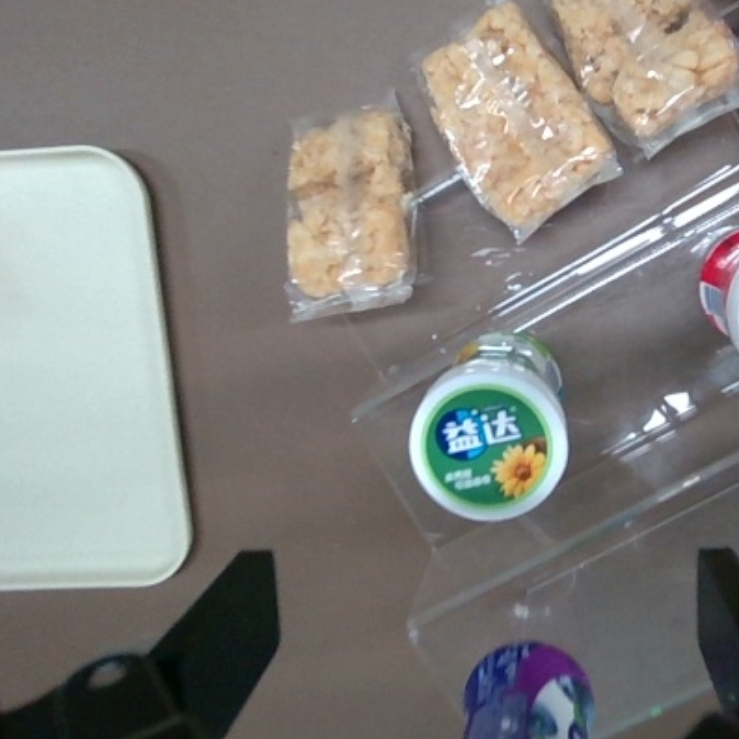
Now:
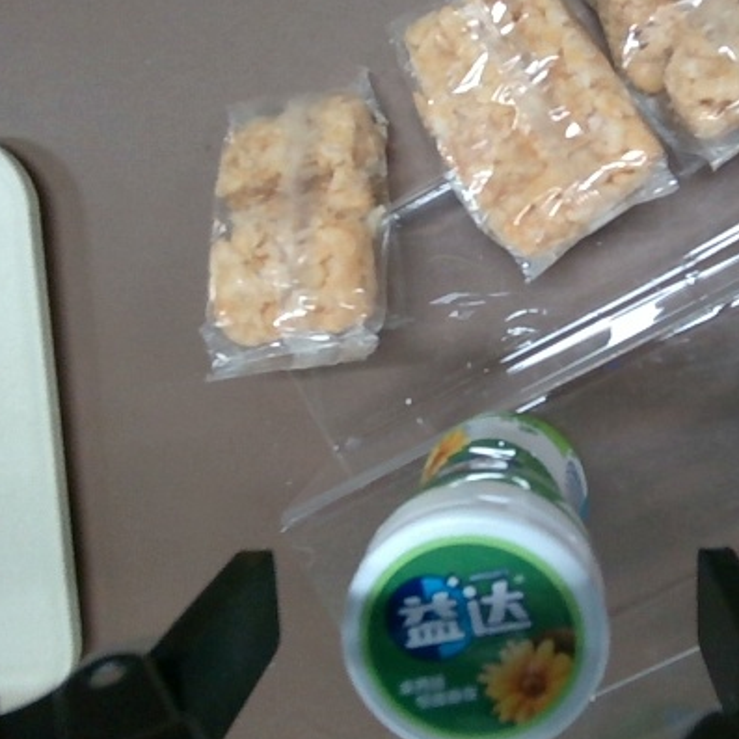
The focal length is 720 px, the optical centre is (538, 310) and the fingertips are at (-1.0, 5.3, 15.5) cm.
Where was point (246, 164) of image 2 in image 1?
[310, 165]
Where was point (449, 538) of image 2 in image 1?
[471, 387]
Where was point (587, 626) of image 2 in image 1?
[553, 436]
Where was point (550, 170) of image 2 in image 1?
[531, 162]
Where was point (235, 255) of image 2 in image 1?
[306, 232]
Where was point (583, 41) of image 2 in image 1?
[553, 68]
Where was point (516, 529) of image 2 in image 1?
[511, 381]
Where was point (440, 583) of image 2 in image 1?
[467, 413]
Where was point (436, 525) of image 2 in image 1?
[463, 380]
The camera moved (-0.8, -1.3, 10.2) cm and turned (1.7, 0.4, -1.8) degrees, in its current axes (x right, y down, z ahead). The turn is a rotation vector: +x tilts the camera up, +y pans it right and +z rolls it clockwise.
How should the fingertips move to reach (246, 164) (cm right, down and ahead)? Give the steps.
Match in image 1: (310, 165)
Lens distortion: small
With the camera's turn undone = (310, 165) rotated by (-1.7, -0.4, 1.8) degrees = (310, 180)
Disparity in x = 310 − 246 = 64 px
Pixels from centre = 310 − 538 = -228 px
Depth = (focal length × move right − pixels from centre × move ahead) / disparity = (720 × (-0.8) − (-228) × 10.2) / 64 = (-576 − (-2325.6)) / 64 = 1749.6 / 64 = 27.3 cm
Right of the camera = (x − centre x) × depth / focal length = (246 − 538) × 27.3 / 720 = -11.1 cm
Down from the camera = (y − centre y) × depth / focal length = (164 − 310) × 27.3 / 720 = -5.5 cm
Offset = (right, down, depth) − fingertips = (-11.1, -5.5, 27.3) − (-1.0, 5.3, 15.5) = (-10.1, -10.8, 11.8) cm
Between the fingers? no
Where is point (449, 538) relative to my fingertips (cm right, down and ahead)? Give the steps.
Match in image 1: (471, 387)
Lens distortion: small
With the camera's turn undone = (471, 387) rotated by (-1.7, -0.4, 1.8) degrees = (463, 407)
Disparity in y = 407 − 538 = -131 px
Pixels from centre = 407 − 310 = 97 px
Depth = (focal length × move down − pixels from centre × move ahead) / disparity = (720 × (-1.3) − 97 × 10.2) / (-131) = (-936 − 989.4) / (-131) = -1925.4 / (-131) = 14.7 cm
Right of the camera = (x − centre x) × depth / focal length = (449 − 538) × 14.7 / 720 = -1.8 cm
Down from the camera = (y − centre y) × depth / focal length = (538 − 310) × 14.7 / 720 = 4.7 cm
Offset = (right, down, depth) − fingertips = (-1.8, 4.7, 14.7) − (-1.0, 5.3, 15.5) = (-0.8, -0.6, -0.8) cm
Between the fingers? yes
